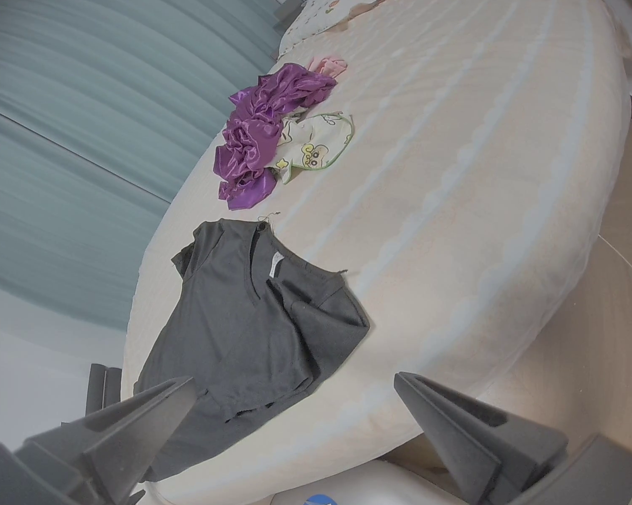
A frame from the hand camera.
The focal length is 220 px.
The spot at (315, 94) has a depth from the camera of 0.383 m.
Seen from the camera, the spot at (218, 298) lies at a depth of 0.311 m.
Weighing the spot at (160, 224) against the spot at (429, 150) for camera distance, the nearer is the spot at (429, 150).
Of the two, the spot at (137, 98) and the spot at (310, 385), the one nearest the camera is the spot at (310, 385).
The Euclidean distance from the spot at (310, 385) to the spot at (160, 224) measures 1.457 m.
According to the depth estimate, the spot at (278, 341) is 0.197 m from the camera.
